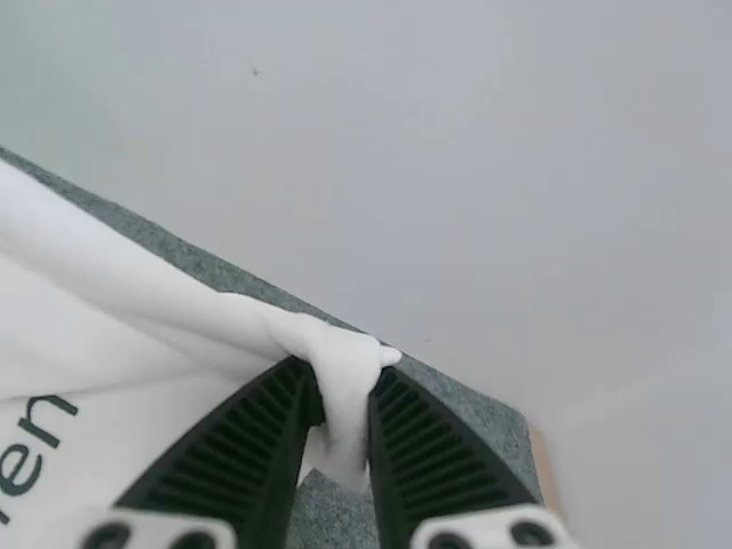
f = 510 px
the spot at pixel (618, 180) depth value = 31.9 cm
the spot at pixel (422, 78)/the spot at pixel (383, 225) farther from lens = The spot at pixel (383, 225)
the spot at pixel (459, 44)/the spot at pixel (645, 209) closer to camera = The spot at pixel (459, 44)
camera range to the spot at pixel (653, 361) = 44.8 cm
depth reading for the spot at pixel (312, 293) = 39.4 cm
